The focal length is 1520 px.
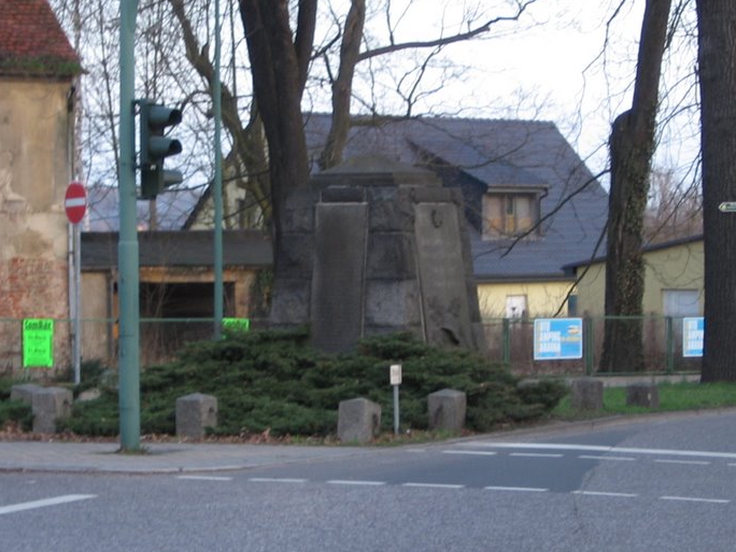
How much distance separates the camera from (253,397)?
1905cm

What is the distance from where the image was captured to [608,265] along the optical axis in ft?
107

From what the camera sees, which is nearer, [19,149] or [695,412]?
[695,412]

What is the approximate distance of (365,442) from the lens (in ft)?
56.0

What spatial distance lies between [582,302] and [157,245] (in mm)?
15666

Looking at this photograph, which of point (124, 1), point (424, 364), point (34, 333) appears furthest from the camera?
point (34, 333)

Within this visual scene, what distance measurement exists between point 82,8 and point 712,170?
10.0 meters

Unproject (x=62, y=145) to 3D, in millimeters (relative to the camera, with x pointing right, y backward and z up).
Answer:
(-6776, -33527, 2893)

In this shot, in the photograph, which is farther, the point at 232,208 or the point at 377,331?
the point at 232,208

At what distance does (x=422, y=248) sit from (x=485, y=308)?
31789mm

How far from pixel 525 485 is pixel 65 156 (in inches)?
888

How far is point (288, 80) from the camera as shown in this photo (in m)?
25.5

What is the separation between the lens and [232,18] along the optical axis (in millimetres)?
33596

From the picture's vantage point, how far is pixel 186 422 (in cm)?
1799

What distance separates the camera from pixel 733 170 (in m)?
23.3

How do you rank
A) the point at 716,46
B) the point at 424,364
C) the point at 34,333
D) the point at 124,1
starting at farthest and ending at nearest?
the point at 34,333, the point at 716,46, the point at 424,364, the point at 124,1

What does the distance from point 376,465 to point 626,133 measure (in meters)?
17.2

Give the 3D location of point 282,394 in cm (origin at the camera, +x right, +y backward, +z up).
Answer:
(-108, -1917, -150)

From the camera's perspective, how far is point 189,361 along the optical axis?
20275mm

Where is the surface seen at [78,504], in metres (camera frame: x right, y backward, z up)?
(-2.34, -12.17, -1.84)

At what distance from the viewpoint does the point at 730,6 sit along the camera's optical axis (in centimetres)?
2312

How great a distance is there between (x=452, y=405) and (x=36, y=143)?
1813 cm

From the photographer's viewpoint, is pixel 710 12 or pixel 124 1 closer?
pixel 124 1
